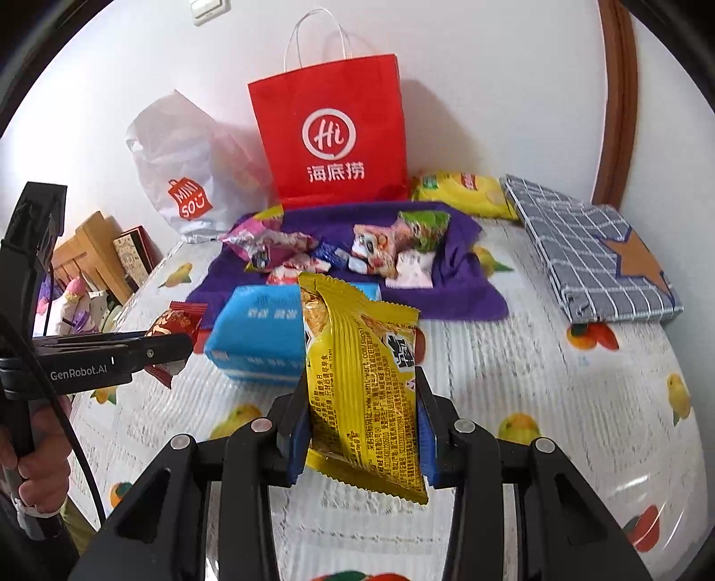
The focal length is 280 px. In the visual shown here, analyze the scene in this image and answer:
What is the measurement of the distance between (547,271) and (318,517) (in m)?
0.364

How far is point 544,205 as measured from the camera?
403 millimetres

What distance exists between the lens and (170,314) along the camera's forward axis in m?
0.171

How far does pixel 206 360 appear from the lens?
0.281m

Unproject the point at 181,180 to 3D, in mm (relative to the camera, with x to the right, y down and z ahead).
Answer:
(-323, -219, 377)

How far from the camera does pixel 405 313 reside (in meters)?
0.106

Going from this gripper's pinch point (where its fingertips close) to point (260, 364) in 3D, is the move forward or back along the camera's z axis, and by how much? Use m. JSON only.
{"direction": "forward", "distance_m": 0.089}

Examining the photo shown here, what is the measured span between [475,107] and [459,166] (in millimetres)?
128

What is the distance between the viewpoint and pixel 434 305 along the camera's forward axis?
0.903ft

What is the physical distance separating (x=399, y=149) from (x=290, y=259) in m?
0.226

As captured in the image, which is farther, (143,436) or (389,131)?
(389,131)

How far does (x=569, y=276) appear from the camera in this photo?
0.860 feet

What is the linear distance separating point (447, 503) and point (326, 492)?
9.1cm

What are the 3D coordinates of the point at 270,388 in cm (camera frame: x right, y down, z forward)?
(-9.0, 8.2, 24.9)

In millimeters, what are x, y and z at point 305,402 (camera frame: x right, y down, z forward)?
(-19, 33, 88)

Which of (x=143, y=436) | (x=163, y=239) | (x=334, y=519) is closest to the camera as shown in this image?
(x=334, y=519)

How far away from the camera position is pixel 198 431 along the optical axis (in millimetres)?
216

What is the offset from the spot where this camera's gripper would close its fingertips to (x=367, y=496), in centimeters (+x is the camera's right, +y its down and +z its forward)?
(0.2, 10.5, 3.9)

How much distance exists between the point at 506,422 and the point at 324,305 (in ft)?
0.646

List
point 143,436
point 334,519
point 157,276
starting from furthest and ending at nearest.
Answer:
point 157,276 > point 143,436 > point 334,519

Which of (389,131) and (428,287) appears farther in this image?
(389,131)

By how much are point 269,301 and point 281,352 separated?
5.8 centimetres

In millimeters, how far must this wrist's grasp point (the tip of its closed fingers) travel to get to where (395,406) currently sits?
44

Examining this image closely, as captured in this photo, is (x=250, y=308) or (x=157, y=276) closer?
(x=250, y=308)

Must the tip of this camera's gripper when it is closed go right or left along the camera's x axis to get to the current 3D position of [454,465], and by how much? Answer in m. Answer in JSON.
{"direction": "right", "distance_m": 0.024}

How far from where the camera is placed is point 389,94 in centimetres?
29.6

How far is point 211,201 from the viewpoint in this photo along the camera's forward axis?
41.4cm
